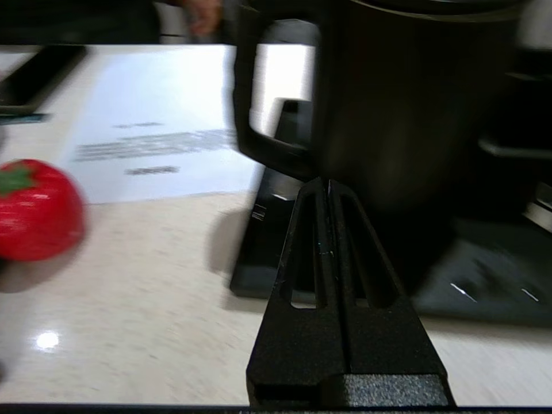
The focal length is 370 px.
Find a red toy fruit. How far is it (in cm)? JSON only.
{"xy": [26, 209], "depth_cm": 25.9}
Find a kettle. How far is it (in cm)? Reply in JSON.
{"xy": [414, 62], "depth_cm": 19.1}
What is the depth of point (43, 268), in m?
0.30
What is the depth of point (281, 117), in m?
0.42
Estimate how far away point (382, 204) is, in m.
0.28
